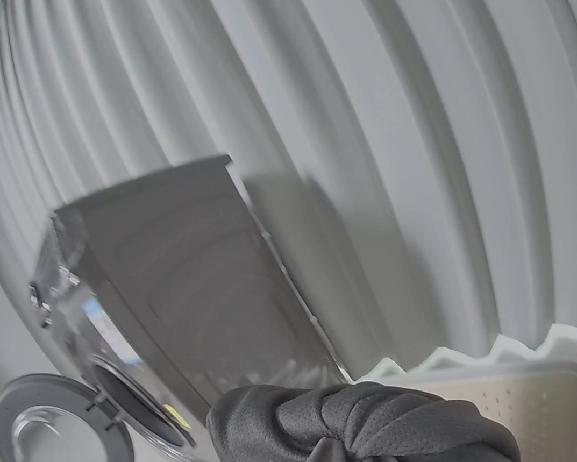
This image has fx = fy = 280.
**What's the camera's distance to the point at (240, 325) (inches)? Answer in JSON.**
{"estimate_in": 20.5}

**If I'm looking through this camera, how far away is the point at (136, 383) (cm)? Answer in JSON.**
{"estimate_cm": 45.2}

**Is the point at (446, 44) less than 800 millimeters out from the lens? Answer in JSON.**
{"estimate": true}

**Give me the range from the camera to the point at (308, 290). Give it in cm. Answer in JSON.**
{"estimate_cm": 82.8}

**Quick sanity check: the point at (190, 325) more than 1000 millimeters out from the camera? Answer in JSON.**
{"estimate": false}

